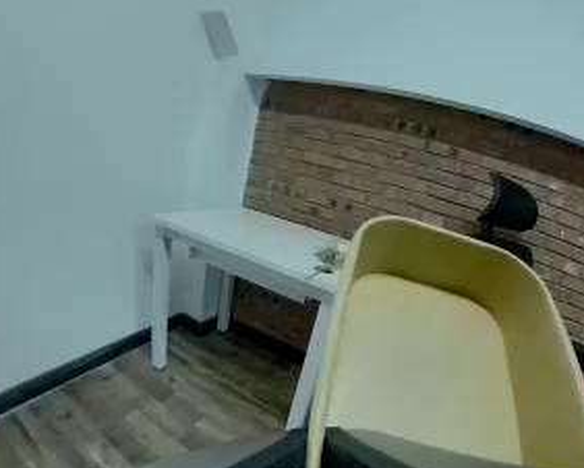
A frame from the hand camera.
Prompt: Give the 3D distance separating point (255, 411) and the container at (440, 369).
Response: Approximately 132 centimeters

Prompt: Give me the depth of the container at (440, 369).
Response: Approximately 14 centimeters

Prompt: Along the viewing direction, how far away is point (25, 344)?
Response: Approximately 95 centimeters

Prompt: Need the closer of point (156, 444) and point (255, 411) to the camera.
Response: Point (156, 444)

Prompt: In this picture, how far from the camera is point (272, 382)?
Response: Approximately 144 centimeters

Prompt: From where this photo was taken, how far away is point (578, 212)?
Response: Approximately 98 centimeters

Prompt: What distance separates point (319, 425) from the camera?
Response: Approximately 9 centimeters

